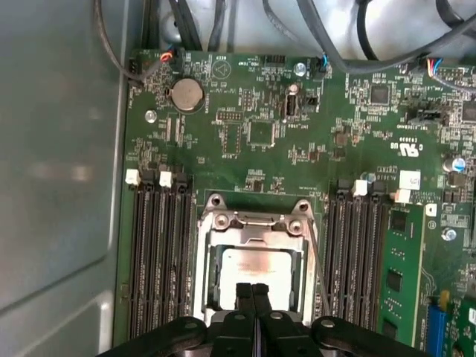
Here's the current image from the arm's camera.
**Question:** How wide do my fingers need to spread to hold the chip at [379, 92]?
(1) 12 mm
(2) 42 mm
(3) 78 mm
(4) 22 mm
**Answer:** (1) 12 mm

